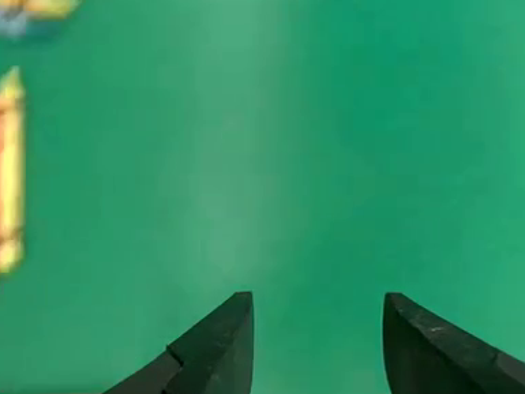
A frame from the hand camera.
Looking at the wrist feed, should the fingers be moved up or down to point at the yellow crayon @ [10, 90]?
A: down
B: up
B: up
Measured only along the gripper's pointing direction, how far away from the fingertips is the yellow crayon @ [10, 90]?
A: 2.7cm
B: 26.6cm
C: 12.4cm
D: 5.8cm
C: 12.4cm
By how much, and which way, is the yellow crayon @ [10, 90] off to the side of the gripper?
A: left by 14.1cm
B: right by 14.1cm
A: left by 14.1cm
